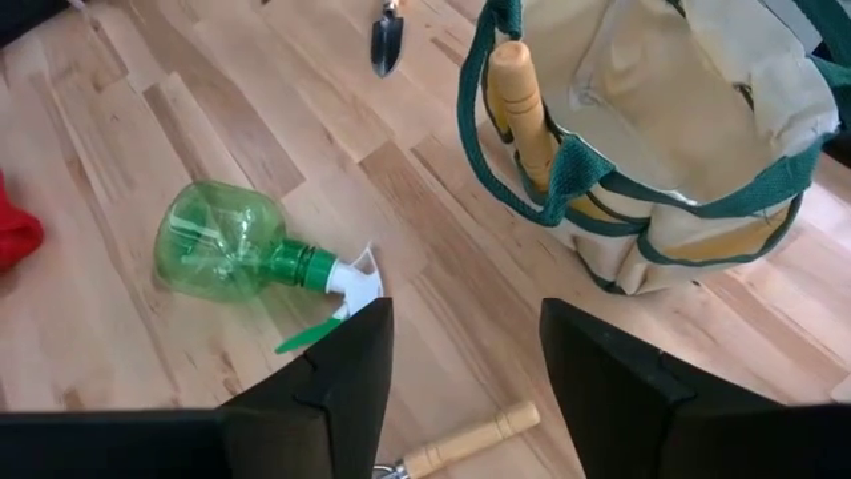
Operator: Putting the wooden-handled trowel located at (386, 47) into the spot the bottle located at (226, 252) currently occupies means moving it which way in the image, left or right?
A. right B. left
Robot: B. left
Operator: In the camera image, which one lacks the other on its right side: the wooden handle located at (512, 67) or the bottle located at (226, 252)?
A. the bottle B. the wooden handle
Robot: B. the wooden handle
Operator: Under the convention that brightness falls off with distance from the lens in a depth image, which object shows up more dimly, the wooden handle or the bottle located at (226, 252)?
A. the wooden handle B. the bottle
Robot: B. the bottle
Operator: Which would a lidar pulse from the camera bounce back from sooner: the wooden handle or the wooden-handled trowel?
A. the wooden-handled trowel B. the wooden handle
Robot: B. the wooden handle
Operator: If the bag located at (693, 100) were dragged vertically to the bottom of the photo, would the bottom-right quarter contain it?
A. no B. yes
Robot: B. yes
